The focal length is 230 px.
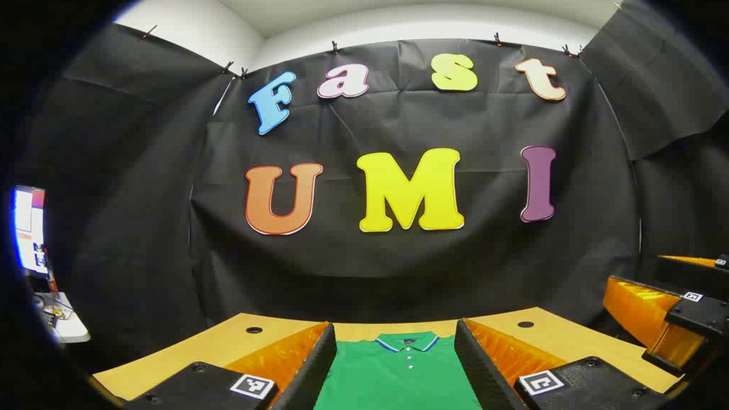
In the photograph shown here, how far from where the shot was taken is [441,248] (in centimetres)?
67.9

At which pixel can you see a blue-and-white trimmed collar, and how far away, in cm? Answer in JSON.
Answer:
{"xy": [407, 341], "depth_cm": 48.0}

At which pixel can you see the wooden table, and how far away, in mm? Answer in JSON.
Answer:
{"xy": [234, 343], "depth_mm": 421}

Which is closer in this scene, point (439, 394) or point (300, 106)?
point (439, 394)

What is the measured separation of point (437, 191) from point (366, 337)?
21.48 inches

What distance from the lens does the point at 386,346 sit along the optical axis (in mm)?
457

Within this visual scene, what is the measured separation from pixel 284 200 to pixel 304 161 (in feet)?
0.57

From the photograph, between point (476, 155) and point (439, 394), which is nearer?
point (439, 394)

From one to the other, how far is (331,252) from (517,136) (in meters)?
0.84

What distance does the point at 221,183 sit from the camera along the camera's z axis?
0.81m

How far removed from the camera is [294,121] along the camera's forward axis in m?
0.83

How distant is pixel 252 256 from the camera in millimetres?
747

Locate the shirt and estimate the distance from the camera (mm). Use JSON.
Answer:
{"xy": [399, 396], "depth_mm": 257}

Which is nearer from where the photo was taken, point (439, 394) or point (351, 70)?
point (439, 394)

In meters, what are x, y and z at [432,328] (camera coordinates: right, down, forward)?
(0.194, 0.412, 0.558)

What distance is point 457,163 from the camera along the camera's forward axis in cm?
71.6

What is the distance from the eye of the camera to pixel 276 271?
2.397 ft

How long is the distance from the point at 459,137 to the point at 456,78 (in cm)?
33.7

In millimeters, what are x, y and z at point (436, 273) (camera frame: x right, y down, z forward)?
(227, 246, 673)

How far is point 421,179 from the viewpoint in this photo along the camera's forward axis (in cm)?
72.3
